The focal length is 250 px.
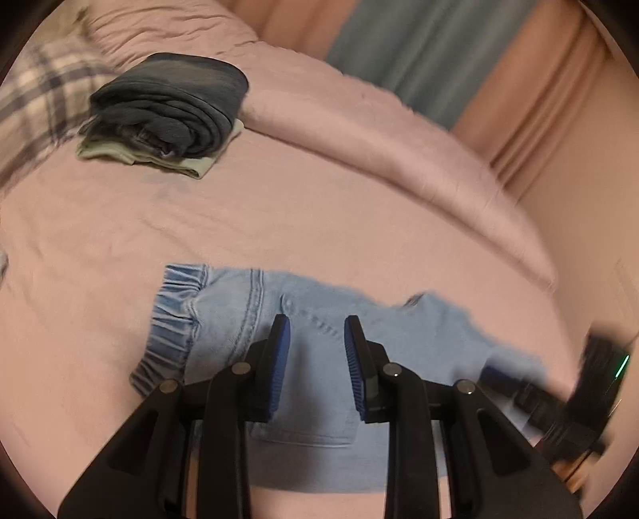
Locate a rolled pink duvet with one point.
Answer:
[380, 136]

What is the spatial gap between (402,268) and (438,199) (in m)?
0.227

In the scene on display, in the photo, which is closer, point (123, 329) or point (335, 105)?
point (123, 329)

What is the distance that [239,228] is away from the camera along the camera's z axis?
10.30 inches

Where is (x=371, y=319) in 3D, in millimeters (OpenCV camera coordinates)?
(48, 57, 227)

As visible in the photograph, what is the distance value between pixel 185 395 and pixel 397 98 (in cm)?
118.6

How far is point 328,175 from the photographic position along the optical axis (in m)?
0.398

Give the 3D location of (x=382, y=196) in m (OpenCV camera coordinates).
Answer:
(0.113, -0.115, 0.431)

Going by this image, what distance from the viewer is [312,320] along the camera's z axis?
19.5cm

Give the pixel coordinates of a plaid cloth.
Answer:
[36, 100]

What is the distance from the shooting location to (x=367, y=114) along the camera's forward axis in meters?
0.588

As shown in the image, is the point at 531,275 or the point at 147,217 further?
the point at 531,275

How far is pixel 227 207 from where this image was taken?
0.272 m

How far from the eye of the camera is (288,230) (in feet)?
0.950

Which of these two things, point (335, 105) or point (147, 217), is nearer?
point (147, 217)

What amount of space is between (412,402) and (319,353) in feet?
0.418

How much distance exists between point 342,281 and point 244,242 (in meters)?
0.114

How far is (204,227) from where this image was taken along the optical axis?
0.240m

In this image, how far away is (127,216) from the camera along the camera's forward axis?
196mm
